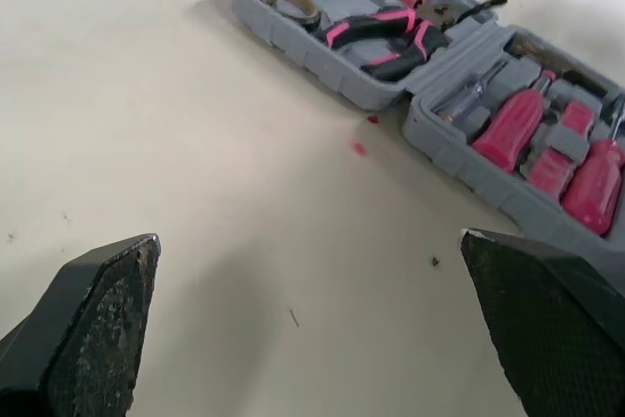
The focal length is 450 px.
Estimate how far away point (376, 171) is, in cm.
22.8
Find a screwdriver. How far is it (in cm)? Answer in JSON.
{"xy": [509, 135], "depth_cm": 22.6}
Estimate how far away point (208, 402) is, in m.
0.125
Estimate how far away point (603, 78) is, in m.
0.308
